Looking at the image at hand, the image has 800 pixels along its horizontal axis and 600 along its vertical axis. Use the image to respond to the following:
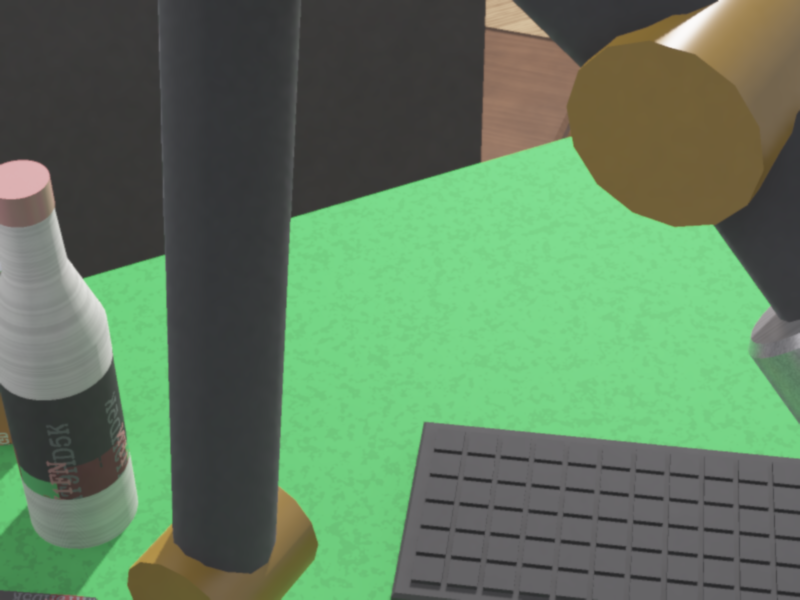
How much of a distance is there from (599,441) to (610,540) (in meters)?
0.076

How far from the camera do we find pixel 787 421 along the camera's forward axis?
3.143 feet

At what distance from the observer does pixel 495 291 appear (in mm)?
1048

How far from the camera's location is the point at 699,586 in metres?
0.849

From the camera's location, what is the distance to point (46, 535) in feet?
2.918

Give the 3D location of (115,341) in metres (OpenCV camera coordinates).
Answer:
(-0.178, 0.026, 1.015)

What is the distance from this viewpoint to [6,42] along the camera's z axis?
1.298 m

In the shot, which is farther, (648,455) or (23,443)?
(648,455)

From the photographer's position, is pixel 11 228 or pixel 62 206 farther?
pixel 62 206

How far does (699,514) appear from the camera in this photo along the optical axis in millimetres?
886

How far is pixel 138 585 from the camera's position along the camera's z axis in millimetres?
717

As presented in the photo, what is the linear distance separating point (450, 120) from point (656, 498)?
0.725 metres

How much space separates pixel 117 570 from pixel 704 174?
1.716ft

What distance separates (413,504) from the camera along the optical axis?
0.893m

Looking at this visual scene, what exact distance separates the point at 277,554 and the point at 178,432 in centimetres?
9.8

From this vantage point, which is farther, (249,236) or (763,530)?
(763,530)

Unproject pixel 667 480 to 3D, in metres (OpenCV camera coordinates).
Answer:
(0.150, 0.101, 0.905)
